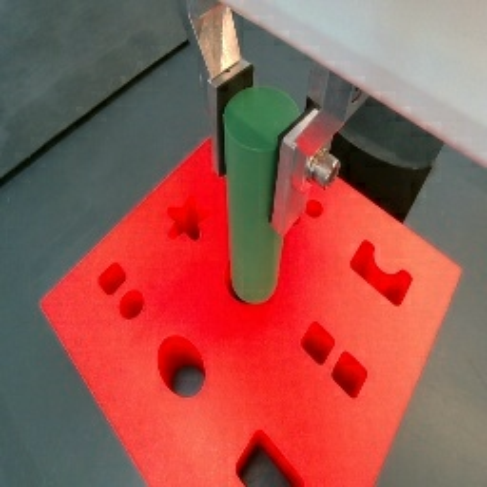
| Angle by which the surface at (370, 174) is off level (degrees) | 88° |
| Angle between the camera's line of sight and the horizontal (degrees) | 55° |
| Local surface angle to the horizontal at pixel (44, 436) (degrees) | 0° |
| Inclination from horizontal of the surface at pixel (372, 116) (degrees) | 57° |
